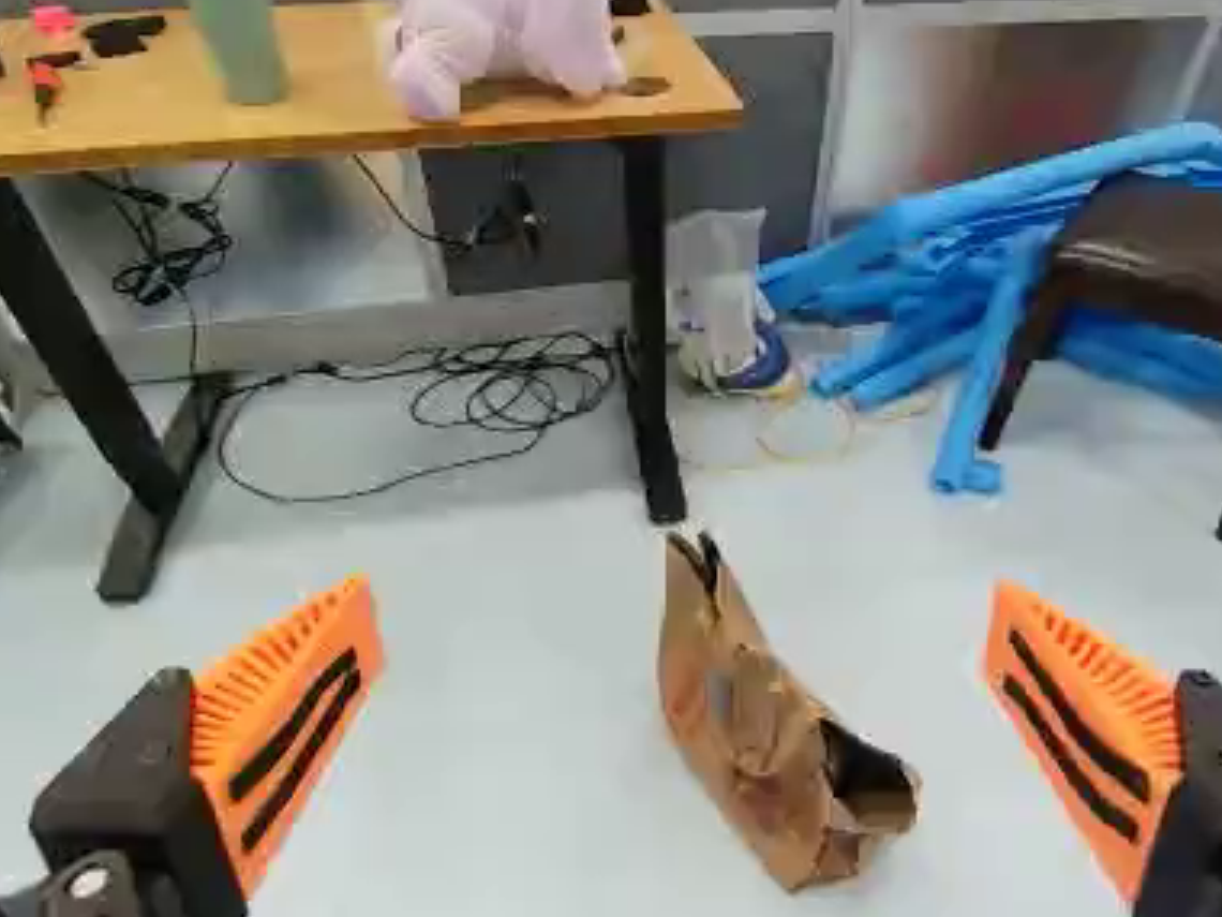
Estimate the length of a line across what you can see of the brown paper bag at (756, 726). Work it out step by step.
Real size ≈ 36.1 cm
Edge pixels: (662, 617), (870, 858)
Size in the image = sqrt((870 - 662)^2 + (858 - 617)^2) = 318 px
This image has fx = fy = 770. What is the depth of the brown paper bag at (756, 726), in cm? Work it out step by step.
Depth = focal length * real size / size in the image = 770 * 36.1 / 318 = 87.4 cm
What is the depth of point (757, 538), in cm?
134.2
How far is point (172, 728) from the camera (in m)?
0.13
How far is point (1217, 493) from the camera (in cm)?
143.8
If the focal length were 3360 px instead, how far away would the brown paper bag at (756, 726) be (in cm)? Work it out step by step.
Depth = focal length * real size / size in the image = 3360 * 36.1 / 318 = 381.4 cm
